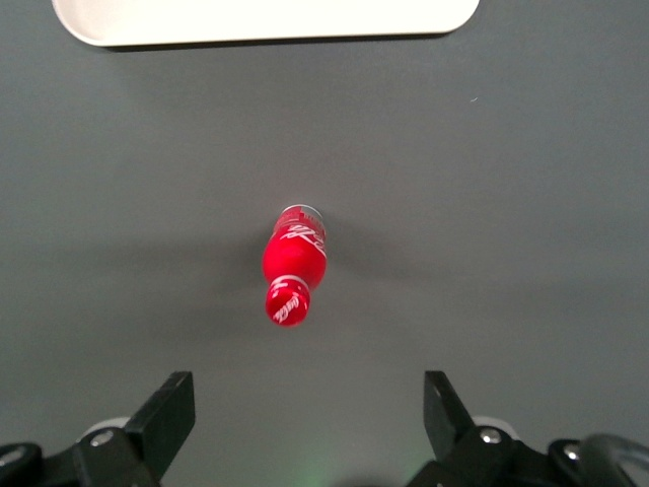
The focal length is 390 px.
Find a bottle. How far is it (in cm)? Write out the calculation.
Pixel: (294, 263)
Edge pixels: (263, 265), (325, 265)
Span in pixels = 325 − 263 = 62 px
Physical span ≈ 4.9 cm
Depth = focal length × physical span / span in pixels = 390 × 4.9 / 62 = 30.8 cm
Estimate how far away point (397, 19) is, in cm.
36.2
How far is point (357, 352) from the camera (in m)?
0.478
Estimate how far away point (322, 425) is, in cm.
51.2
